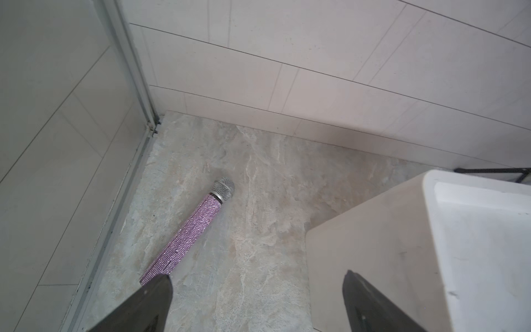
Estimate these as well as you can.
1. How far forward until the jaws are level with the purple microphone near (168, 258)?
16.3 cm forward.
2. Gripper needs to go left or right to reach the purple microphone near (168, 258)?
Looks like left.
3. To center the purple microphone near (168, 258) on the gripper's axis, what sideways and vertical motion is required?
It's 15.5 cm left and 18.1 cm down in the gripper's frame.
